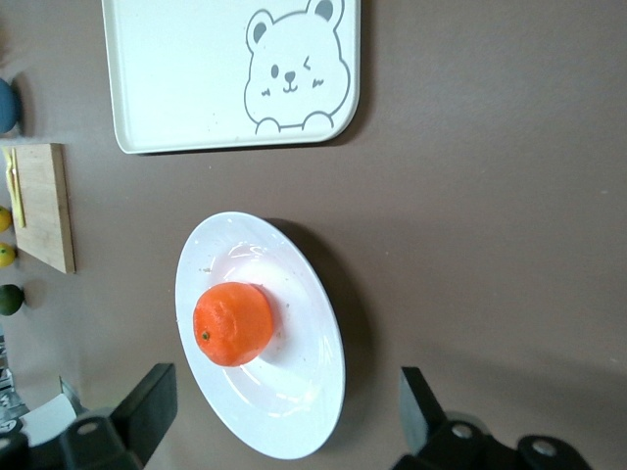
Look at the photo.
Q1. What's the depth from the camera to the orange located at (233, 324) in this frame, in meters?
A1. Somewhere near 0.32 meters.

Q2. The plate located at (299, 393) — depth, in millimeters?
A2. Its depth is about 343 millimeters.

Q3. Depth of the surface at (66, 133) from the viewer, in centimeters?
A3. 64 centimeters or so.

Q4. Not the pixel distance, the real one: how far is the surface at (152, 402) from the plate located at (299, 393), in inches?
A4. Around 9 inches.

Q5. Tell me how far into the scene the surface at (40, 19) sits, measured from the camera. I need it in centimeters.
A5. 64 centimeters, roughly.

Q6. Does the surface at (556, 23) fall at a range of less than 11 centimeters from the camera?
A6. No.

